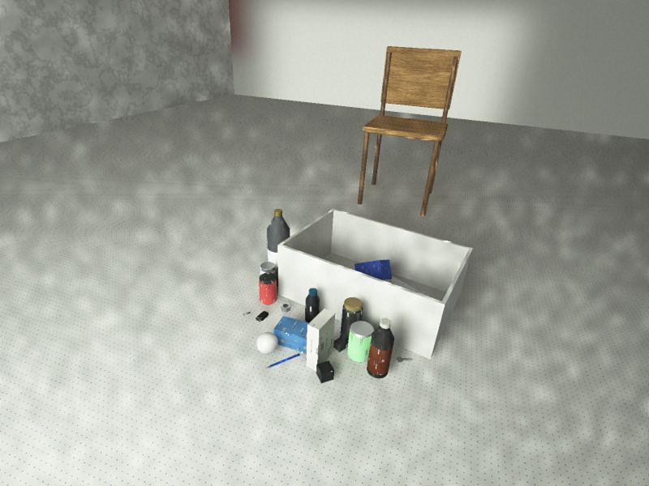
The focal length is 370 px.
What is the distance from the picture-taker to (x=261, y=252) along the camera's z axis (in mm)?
1697

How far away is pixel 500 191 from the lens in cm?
256.7

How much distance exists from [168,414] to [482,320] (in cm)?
107.3

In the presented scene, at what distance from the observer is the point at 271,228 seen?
136.8 cm

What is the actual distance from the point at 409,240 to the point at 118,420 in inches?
44.13

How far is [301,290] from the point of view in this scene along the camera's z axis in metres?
1.353

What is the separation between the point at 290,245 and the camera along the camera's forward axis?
1376mm

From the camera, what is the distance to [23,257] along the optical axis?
1561 mm

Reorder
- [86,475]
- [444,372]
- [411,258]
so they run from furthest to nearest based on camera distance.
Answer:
1. [411,258]
2. [444,372]
3. [86,475]

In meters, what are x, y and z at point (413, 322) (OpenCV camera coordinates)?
(0.277, 0.249, 1.151)

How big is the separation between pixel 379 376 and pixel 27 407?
94.3 centimetres

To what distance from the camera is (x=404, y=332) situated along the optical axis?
118.4cm

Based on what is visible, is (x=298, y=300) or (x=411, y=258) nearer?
(x=298, y=300)

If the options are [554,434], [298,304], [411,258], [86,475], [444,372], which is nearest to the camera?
[86,475]

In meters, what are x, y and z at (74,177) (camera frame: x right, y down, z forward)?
(-1.626, -0.424, 2.398)

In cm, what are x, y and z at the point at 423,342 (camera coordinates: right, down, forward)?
(31.0, 31.3, 116.1)

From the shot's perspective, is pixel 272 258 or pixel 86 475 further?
pixel 272 258

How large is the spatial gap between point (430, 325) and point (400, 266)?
0.458 meters

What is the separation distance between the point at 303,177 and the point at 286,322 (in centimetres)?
159.0

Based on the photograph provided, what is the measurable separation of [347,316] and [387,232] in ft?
1.612

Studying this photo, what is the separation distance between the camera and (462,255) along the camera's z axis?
4.565ft

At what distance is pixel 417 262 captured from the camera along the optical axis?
1.503 meters
